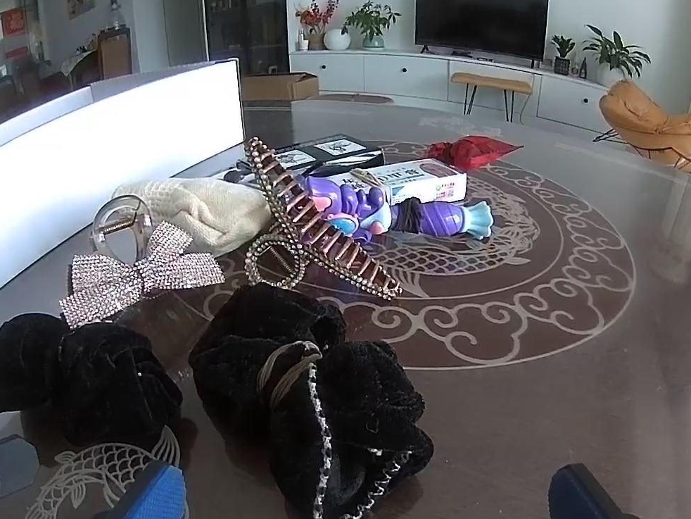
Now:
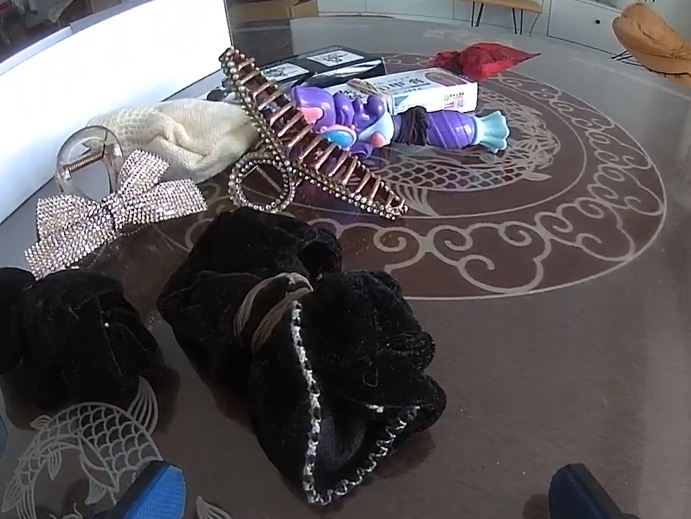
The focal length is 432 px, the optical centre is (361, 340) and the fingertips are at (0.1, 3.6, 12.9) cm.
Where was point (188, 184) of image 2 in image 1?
[208, 258]
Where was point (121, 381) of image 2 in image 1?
[151, 425]
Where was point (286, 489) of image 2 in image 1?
out of view
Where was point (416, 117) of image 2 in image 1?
[411, 207]
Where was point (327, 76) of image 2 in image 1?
[333, 164]
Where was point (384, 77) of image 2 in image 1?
[383, 167]
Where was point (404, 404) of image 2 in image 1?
[399, 449]
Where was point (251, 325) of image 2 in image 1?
[271, 382]
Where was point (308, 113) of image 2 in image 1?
[318, 202]
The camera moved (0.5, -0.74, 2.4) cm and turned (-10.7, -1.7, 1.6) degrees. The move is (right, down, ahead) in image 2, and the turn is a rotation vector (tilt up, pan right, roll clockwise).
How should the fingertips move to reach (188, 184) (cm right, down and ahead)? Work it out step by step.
Match in image 1: (208, 258)
Lens distortion: too large to triangulate
Depth ≈ 18.2 cm
Right of the camera ≈ -8.2 cm
Down from the camera ≈ -7.3 cm
From the fingertips = (right, down, depth) − fingertips = (-8.2, -7.3, 18.2) − (0.1, 3.6, 12.9) = (-8.3, -10.9, 5.3) cm
Would closing now pinch that exact spot? no
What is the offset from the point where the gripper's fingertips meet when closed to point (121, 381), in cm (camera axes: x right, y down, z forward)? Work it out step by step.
Match in image 1: (151, 425)
Lens distortion: too large to triangulate
Depth ≈ 12.2 cm
Right of the camera ≈ -7.7 cm
Down from the camera ≈ 1.3 cm
From the fingertips = (right, down, depth) − fingertips = (-7.7, 1.3, 12.2) − (0.1, 3.6, 12.9) = (-7.8, -2.3, -0.7) cm
Would closing now pinch that exact spot? no
